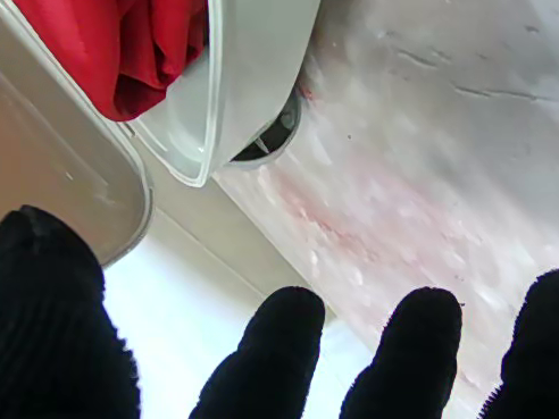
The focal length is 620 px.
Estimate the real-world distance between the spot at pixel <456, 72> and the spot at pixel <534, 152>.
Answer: 34 mm
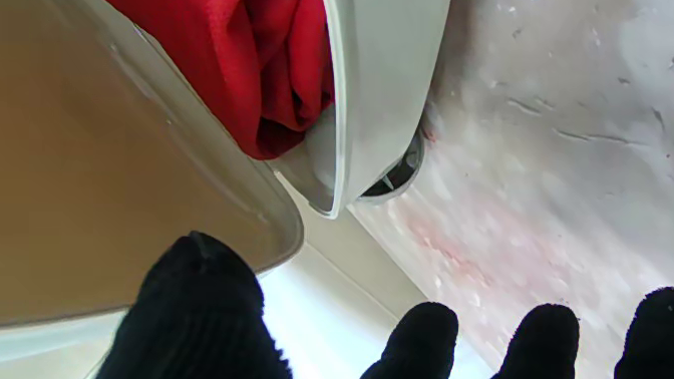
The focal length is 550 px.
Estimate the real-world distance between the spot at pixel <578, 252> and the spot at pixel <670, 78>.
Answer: 99 mm
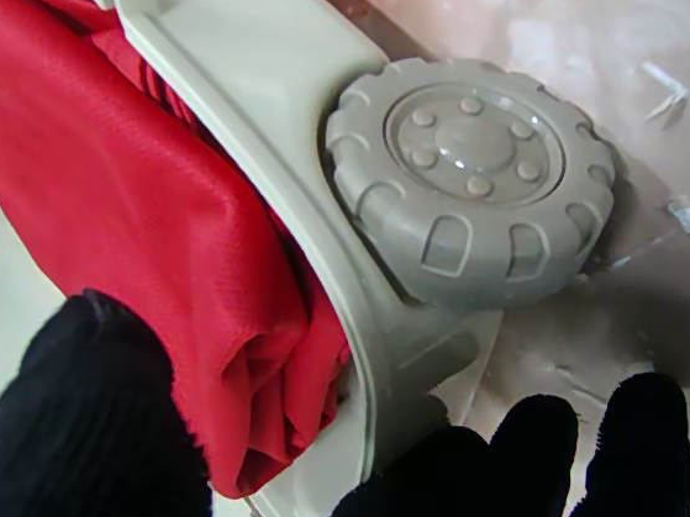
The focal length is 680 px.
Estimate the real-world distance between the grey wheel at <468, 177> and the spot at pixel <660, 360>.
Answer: 74 mm
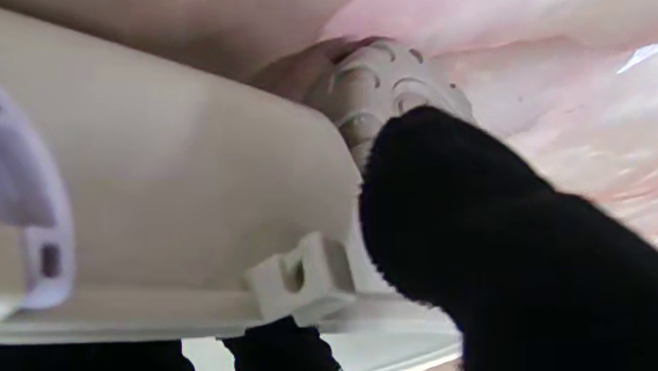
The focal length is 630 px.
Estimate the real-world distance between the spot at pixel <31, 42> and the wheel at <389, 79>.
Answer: 81 mm
